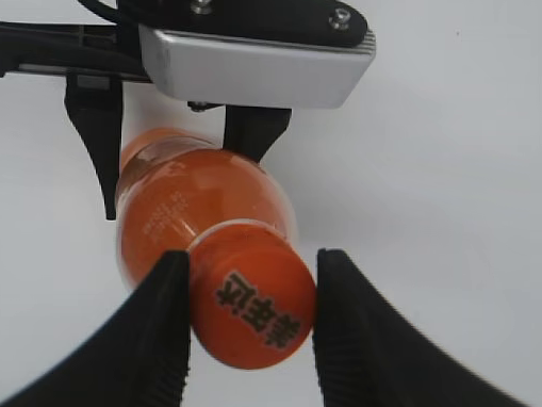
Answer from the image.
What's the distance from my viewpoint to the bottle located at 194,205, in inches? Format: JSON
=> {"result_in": 5.6}
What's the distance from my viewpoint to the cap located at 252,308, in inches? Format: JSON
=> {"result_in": 4.4}
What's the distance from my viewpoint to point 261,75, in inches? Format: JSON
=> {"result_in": 6.3}
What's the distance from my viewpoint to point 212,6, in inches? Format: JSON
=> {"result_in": 5.9}
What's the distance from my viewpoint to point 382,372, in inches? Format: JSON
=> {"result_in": 2.9}
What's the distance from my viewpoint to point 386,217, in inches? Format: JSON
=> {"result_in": 15.1}
